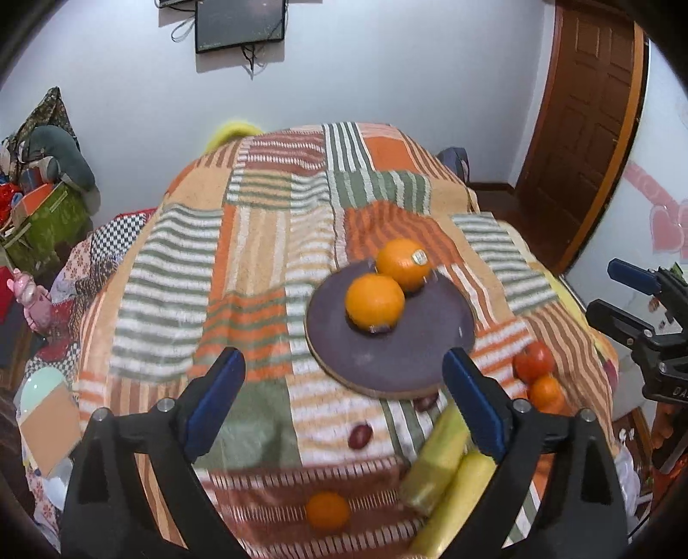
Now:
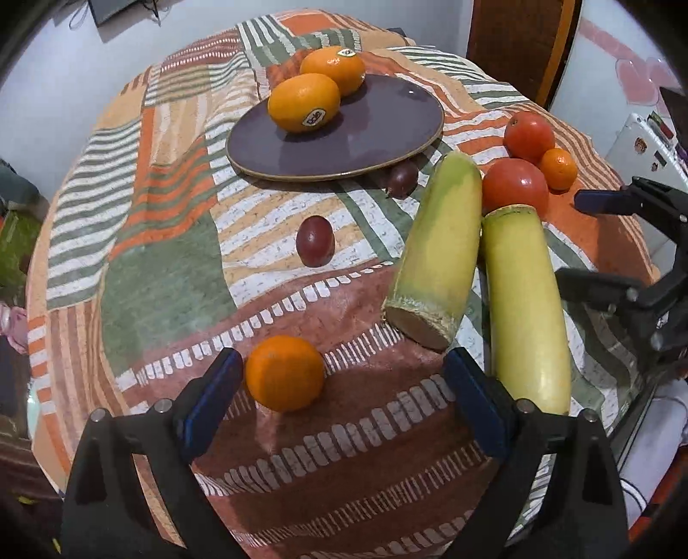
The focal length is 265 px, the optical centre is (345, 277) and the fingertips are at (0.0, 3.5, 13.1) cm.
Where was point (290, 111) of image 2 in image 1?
[362, 316]
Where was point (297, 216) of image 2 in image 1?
[351, 414]
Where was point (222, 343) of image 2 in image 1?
[287, 481]
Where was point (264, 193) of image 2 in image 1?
[331, 385]
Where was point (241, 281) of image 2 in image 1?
[309, 450]
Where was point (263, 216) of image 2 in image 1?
[327, 402]
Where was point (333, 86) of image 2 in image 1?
[400, 300]
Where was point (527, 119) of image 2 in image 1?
[536, 352]
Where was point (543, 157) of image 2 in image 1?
[535, 381]
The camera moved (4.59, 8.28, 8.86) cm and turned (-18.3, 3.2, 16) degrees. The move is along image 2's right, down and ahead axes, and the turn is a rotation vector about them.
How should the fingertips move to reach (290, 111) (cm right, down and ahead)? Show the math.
In image 1: (362, 316)
Lens distortion: too large to triangulate
Depth ≈ 17.6 cm
Right of the camera ≈ -4.3 cm
Down from the camera ≈ -13.1 cm
Offset = (right, down, depth) − fingertips = (-4.3, -13.1, 17.6) − (0.0, 3.5, 13.1) = (-4.3, -16.6, 4.5) cm
Is that point where the fingertips would close? no
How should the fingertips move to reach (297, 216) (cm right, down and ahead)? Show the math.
In image 1: (351, 414)
Lens distortion: too large to triangulate
Depth ≈ 16.0 cm
Right of the camera ≈ -3.0 cm
Down from the camera ≈ -3.8 cm
Offset = (right, down, depth) − fingertips = (-3.0, -3.8, 16.0) − (0.0, 3.5, 13.1) = (-3.0, -7.3, 2.9) cm
Is that point where the fingertips would close? no
